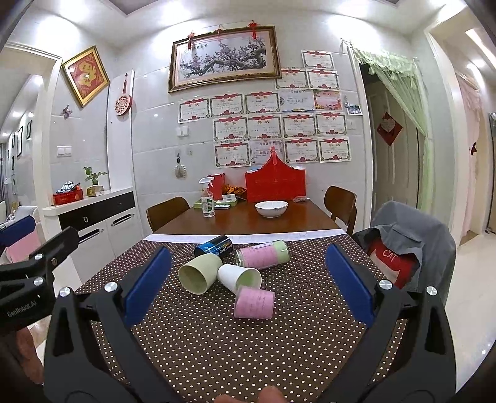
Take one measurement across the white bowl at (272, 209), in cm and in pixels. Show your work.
True size: about 14.7 cm
Edge pixels: (257, 210), (286, 208)
Apparent size = sqrt((286 - 257)^2 + (210 - 208)^2) = 29 px
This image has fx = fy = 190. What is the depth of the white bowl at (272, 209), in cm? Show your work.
Depth = focal length * true size / apparent size = 190 * 14.7 / 29 = 96.3 cm
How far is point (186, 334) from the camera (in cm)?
26.7
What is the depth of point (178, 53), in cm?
135.6
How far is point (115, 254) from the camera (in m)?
1.226
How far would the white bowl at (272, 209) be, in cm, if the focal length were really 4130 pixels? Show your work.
Depth = focal length * true size / apparent size = 4130 * 14.7 / 29 = 2093.5 cm
